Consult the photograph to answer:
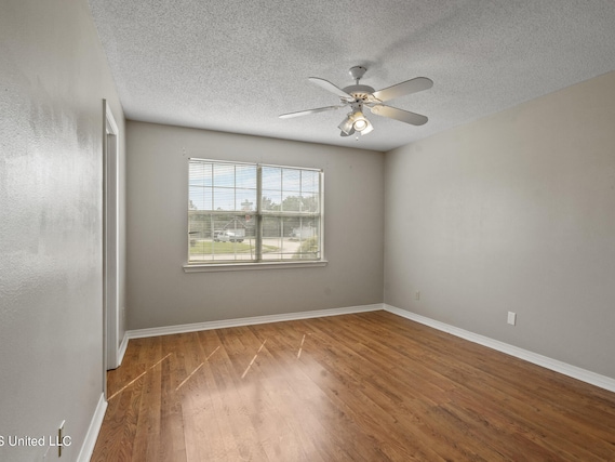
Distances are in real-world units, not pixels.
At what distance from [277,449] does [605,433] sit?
2060 mm

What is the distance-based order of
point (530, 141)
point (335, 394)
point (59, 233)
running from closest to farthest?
point (59, 233) < point (335, 394) < point (530, 141)

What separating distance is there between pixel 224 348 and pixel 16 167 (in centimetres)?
307

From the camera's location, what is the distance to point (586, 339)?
295 cm

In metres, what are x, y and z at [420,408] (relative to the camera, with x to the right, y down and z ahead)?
(0.81, 1.27, 2.50)

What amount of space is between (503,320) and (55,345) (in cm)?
385

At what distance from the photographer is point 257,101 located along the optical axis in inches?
140

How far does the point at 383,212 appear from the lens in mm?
5711

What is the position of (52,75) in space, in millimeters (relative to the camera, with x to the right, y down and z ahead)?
(-988, -604, 1417)

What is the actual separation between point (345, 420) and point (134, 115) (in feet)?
12.4

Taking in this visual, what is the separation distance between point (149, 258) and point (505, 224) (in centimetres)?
408

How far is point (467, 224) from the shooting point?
420 cm

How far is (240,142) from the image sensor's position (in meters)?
4.78

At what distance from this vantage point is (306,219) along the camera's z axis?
17.3ft

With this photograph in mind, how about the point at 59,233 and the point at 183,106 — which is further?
the point at 183,106

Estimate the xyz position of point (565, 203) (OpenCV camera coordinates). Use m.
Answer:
(2.36, -0.25, 3.13)

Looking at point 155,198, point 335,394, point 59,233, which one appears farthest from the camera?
point 155,198

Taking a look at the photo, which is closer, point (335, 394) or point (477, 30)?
point (477, 30)

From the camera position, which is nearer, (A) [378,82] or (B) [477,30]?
(B) [477,30]

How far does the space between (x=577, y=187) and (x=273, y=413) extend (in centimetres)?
315

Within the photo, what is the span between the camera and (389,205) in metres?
5.59

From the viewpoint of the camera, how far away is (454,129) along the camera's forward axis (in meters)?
4.38

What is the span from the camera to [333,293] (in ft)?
17.5
